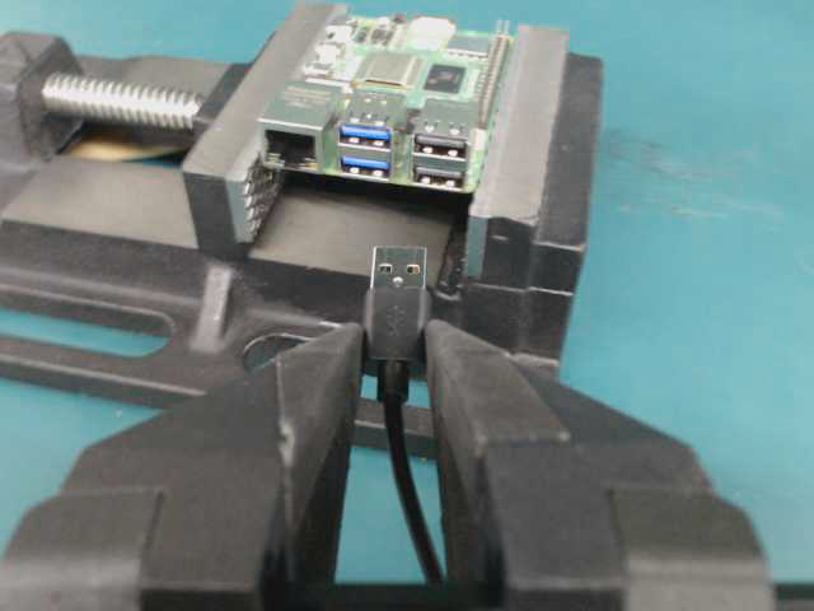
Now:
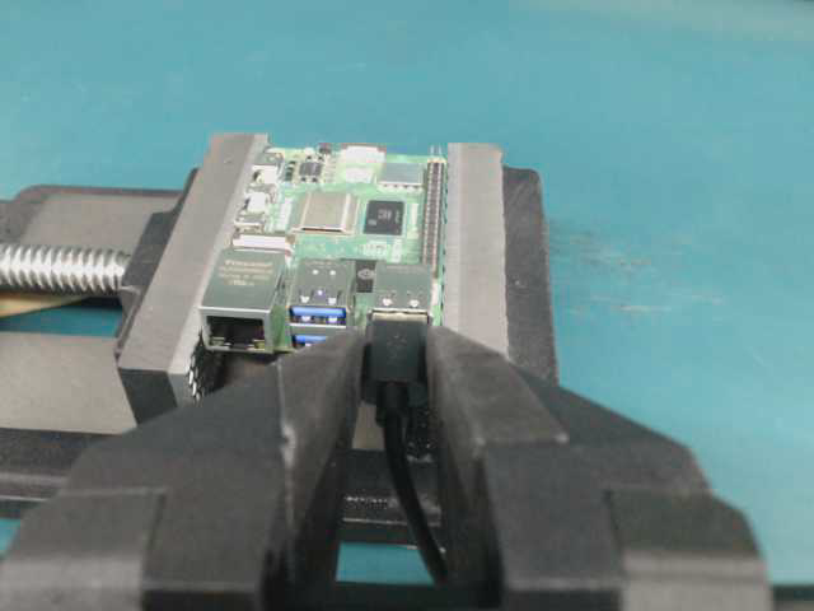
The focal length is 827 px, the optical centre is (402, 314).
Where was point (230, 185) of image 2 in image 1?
[305, 42]
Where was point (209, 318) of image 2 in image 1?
[267, 133]
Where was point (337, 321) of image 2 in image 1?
[383, 145]
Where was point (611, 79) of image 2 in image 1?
[699, 11]
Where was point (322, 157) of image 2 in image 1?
[395, 26]
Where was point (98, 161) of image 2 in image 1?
[192, 44]
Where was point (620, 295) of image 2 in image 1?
[672, 199]
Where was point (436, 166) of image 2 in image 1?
[502, 40]
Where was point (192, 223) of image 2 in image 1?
[266, 69]
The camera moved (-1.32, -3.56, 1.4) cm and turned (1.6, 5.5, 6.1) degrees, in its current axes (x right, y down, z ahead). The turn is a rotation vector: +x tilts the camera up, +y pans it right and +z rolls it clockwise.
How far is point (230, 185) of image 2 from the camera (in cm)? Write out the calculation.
Same point in image 1: (305, 42)
Lens distortion: small
With the camera's turn undone = (305, 42) rotated by (-1.6, -5.5, -6.1) degrees = (197, 79)
Disparity in y = 79 − 185 = -106 px
Pixels from centre = 79 − 314 = -235 px
Depth = (focal length × move down − pixels from centre × move ahead) / disparity = (827 × (-3.56) − (-235) × 1.4) / (-106) = (-2944.12 − (-329)) / (-106) = -2615.12 / (-106) = 24.7 cm
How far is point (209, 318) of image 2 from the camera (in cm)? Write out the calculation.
Same point in image 1: (267, 133)
Lens distortion: small
With the camera's turn undone = (267, 133) rotated by (-1.6, -5.5, -6.1) degrees = (167, 173)
Disparity in y = 173 − 318 = -145 px
Pixels from centre = 173 − 314 = -141 px
Depth = (focal length × move down − pixels from centre × move ahead) / disparity = (827 × (-3.56) − (-141) × 1.4) / (-145) = (-2944.12 − (-197.4)) / (-145) = -2746.72 / (-145) = 18.9 cm
